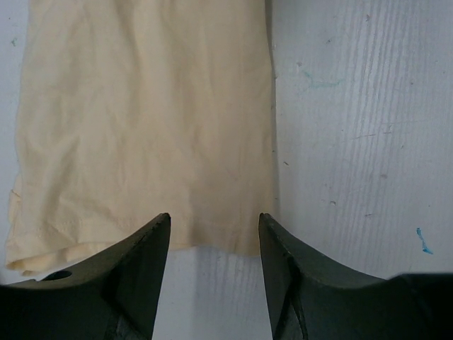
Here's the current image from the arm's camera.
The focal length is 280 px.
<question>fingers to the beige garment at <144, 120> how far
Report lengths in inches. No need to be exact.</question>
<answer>Around 3 in to the beige garment at <144, 120>.</answer>
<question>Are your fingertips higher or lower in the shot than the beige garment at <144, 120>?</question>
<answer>The fingertips are lower in the shot.</answer>
